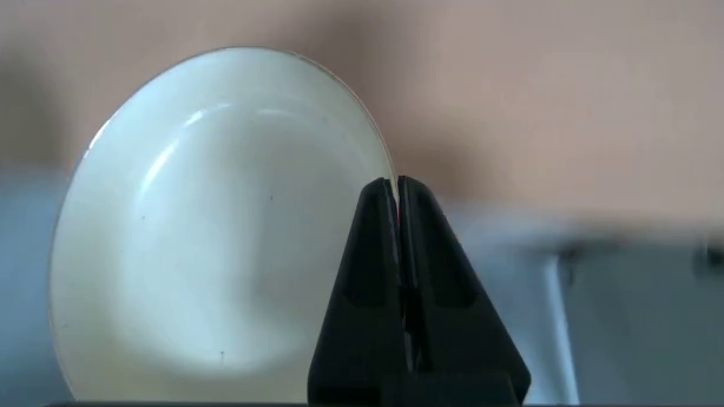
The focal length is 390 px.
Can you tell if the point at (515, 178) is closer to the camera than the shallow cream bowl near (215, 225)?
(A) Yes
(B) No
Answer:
(B)
